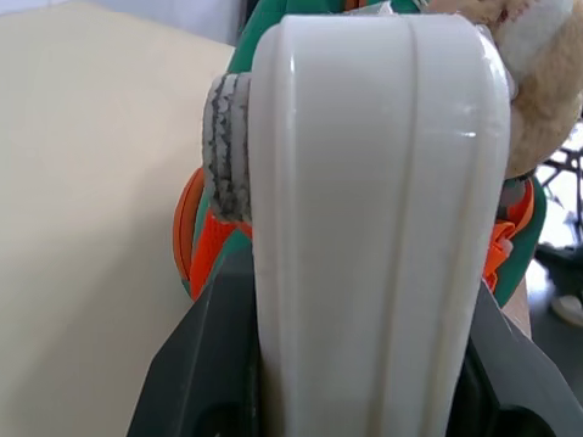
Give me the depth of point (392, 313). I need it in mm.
57 mm
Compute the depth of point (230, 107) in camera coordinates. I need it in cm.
6.4 cm
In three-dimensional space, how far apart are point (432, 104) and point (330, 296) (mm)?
25 mm
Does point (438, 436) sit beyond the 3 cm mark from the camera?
yes
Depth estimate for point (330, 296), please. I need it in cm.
5.7 cm
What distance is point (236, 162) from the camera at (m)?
0.062 m
